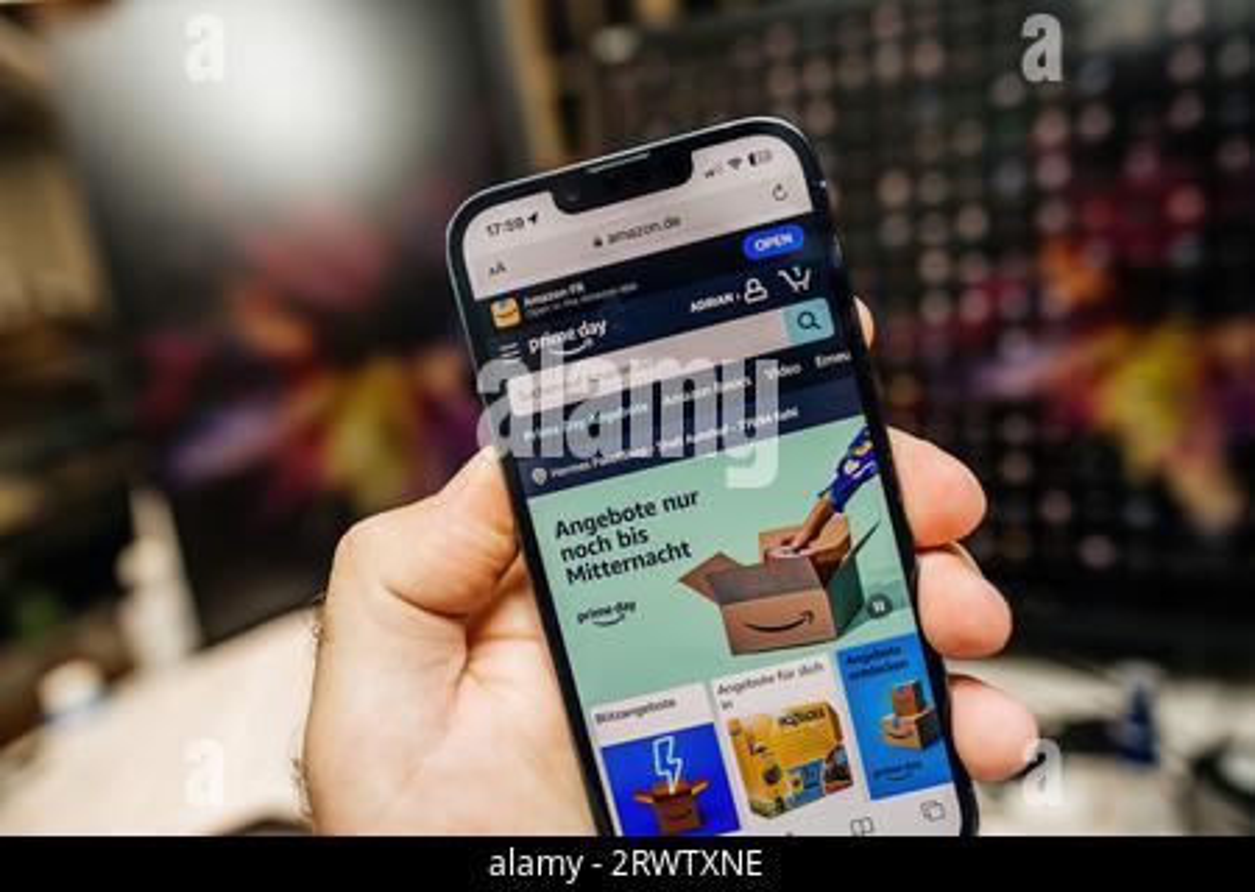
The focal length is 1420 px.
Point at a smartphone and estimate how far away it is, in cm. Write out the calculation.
Location: (706, 491)
Endpoints: (606, 157), (807, 832)
Size in the image = sqrt((807 - 606)**2 + (832 - 157)**2) = 704 px
Real size ~ 13.4 cm
Distance = focal length * real size / size in the image = 1420 * 13.4 / 704 = 27.0 cm
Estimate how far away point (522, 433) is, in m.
0.271
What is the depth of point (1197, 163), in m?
0.369
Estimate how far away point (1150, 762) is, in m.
0.383
